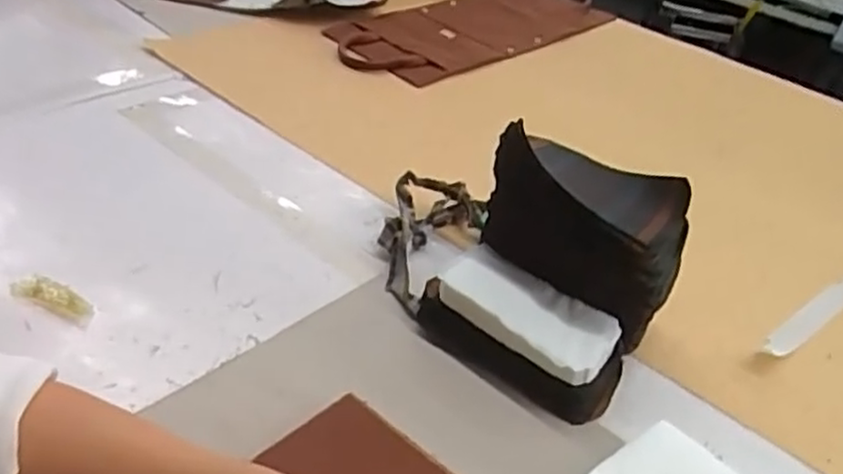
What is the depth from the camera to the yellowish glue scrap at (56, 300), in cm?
61.1
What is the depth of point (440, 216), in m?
0.70
